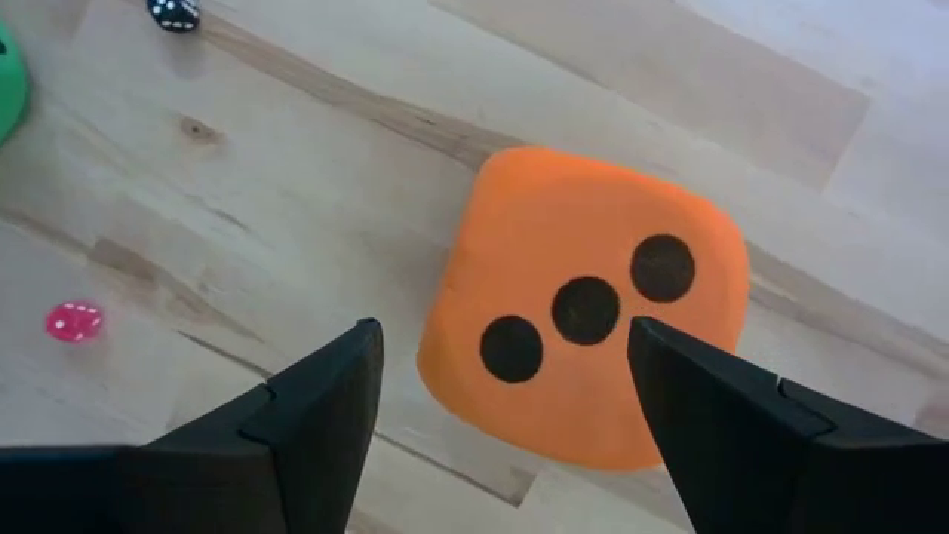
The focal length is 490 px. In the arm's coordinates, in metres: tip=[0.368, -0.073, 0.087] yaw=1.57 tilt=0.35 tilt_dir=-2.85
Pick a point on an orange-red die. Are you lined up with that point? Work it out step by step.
Orange-red die: pixel (586, 304)
Where the gripper would land: (520, 334)
Gap right in the picture: about 0.016 m
Gap up in the picture: about 0.008 m
Picture right, in the arm's axes = (cos(yaw), sin(yaw)) = (cos(1.57), sin(1.57)) = (0.001, 1.000)
Picture up, in the arm's axes = (-sin(yaw), cos(yaw)) = (-1.000, 0.001)
Move = gap right * picture right + gap up * picture up = 0.016 * (0.001, 1.000) + 0.008 * (-1.000, 0.001) = (-0.008, 0.016) m
New position = tip + move = (0.368, -0.073) + (-0.008, 0.016) = (0.360, -0.057) m
Length of the move = sqrt((-0.008)^2 + 0.016^2) = 0.018 m
Lined up (within 0.02 m)? 0.018 < 0.02, so yes
